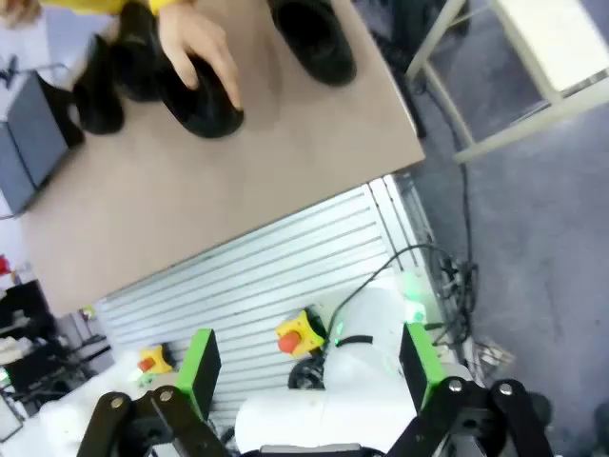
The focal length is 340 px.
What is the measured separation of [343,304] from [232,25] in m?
0.568

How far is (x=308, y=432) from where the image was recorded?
0.322 metres

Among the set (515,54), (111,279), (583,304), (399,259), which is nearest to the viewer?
(399,259)

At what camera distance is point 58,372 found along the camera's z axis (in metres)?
2.572

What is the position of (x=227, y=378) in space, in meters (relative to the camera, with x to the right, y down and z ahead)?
(-0.214, 0.396, 0.887)

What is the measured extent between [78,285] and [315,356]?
2.249ft

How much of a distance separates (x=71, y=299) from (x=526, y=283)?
1.663 meters

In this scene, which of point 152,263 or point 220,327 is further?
point 220,327

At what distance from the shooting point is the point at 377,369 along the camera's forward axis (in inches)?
15.92

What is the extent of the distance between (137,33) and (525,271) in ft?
4.950

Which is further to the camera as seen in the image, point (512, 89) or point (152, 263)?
point (512, 89)

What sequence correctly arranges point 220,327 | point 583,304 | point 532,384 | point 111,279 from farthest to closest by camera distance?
1. point 532,384
2. point 583,304
3. point 220,327
4. point 111,279

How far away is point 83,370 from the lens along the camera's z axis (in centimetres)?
268.6

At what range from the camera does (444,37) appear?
114.4 centimetres

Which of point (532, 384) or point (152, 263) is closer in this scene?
point (152, 263)

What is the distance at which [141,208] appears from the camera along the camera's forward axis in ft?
2.223

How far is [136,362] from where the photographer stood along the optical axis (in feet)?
3.132

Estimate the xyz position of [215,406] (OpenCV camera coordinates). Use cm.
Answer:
(-27.0, 51.5, 93.3)

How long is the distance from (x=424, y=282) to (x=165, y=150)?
565 mm

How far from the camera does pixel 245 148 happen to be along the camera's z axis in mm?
568

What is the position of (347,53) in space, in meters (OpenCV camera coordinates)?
(0.058, -0.246, 0.423)

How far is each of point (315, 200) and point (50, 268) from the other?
89.3 centimetres
